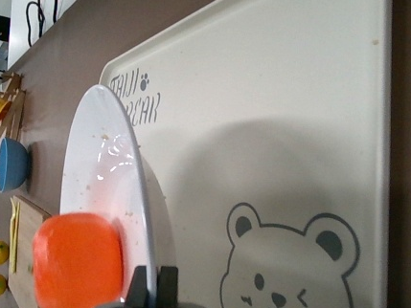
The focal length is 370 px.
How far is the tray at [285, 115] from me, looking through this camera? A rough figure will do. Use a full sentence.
From the lens, the tray at [285, 115] is about 24 cm away.

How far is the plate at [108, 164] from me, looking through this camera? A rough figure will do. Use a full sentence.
From the lens, the plate at [108, 164] is about 24 cm away.

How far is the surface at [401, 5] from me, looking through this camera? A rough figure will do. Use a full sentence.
From the lens, the surface at [401, 5] is about 19 cm away.

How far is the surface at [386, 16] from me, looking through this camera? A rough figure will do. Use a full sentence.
From the lens, the surface at [386, 16] is about 19 cm away.

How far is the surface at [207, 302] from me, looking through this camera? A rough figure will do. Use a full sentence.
From the lens, the surface at [207, 302] is about 29 cm away.

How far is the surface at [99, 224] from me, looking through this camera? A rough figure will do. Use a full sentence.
From the lens, the surface at [99, 224] is about 23 cm away.

